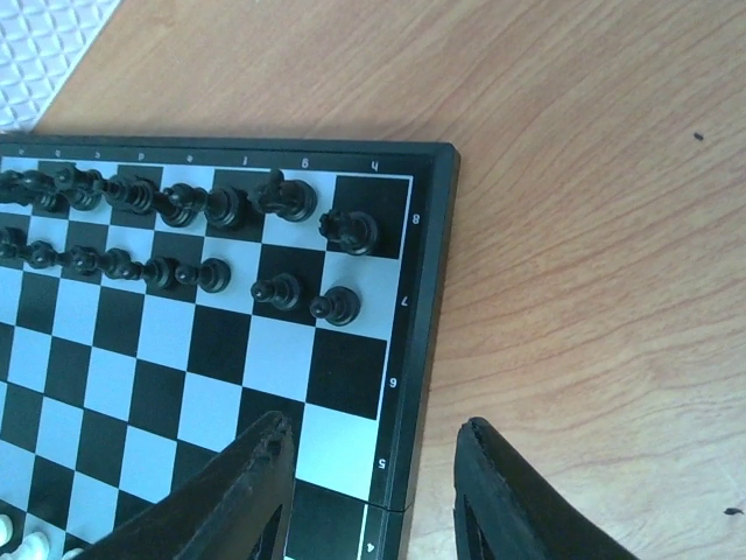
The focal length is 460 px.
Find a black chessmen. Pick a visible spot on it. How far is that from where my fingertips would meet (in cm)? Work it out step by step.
Where the fingertips would meet: at (379, 433), depth ≈ 9.6 cm
Black chessmen: at (338, 306), depth ≈ 17.5 cm
Ahead = object depth − fingertip depth = 17.5 − 9.6 = 7.9 cm
Right of the fingertips ≈ -1.4 cm
Down from the fingertips ≈ -2.2 cm
Total distance = √(ahead² + right² + down²) = √(7.9² + (-1.4)² + (-2.2)²) = 8.3 cm
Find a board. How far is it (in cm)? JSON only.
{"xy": [131, 379], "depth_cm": 22.2}
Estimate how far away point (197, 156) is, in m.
0.21
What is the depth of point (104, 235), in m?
0.23
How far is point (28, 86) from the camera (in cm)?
26.4
